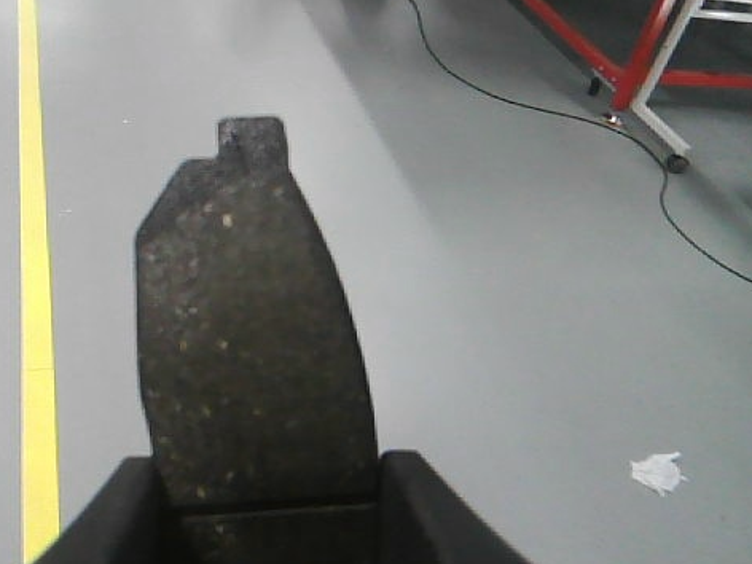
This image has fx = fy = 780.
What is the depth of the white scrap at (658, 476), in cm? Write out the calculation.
Actual size ~ 8.1 cm
Edge pixels: (653, 455), (664, 495)
Size in pixels = sqrt((664 - 653)**2 + (495 - 455)**2) = 41 px
Distance = focal length * actual size / size in pixels = 780 * 8.1 / 41 = 154.1 cm
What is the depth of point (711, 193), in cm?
239.6
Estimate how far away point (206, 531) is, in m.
0.115
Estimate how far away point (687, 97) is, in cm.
292.0
